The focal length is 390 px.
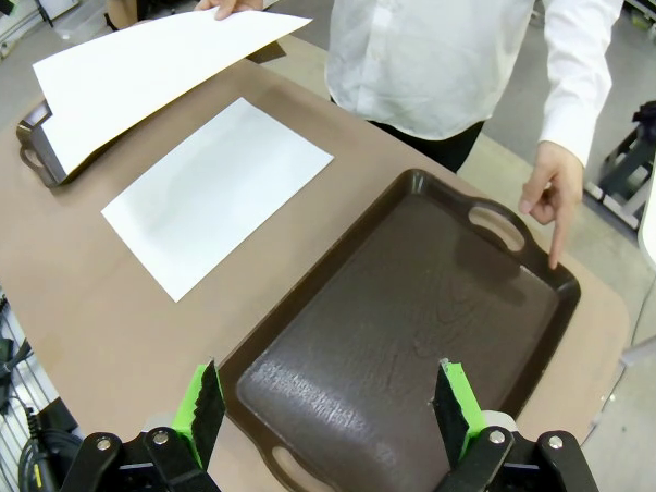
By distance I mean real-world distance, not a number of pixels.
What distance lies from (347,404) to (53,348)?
0.397m

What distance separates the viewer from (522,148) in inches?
69.00

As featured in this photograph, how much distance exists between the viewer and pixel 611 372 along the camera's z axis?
1.328 feet

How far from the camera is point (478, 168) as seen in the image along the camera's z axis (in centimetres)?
167.2

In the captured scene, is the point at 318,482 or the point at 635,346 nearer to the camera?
the point at 318,482

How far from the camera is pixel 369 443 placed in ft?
1.242

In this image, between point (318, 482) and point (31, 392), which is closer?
point (318, 482)

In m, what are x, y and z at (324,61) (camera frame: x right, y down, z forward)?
(-0.017, -1.007, 1.992)

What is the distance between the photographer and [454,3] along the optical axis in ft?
1.472

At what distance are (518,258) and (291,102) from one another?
42.3 centimetres

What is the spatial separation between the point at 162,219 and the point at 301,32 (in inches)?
81.36

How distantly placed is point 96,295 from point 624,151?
234.9 cm

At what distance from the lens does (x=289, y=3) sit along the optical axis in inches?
92.23

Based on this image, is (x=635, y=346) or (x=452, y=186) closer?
(x=452, y=186)

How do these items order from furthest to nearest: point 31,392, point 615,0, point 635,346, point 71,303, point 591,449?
point 591,449 → point 635,346 → point 31,392 → point 71,303 → point 615,0

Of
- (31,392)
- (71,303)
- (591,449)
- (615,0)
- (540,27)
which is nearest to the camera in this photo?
(615,0)

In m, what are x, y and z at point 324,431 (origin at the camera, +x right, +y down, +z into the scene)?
(-0.003, 0.197, 0.386)

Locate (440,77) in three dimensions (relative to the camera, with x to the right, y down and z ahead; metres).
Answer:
(0.177, -0.266, 0.568)

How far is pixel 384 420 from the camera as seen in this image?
1.279 ft

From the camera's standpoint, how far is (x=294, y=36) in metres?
2.126

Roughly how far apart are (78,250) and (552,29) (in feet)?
2.358

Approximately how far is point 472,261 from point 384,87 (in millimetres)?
340

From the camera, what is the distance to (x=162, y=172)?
0.558m
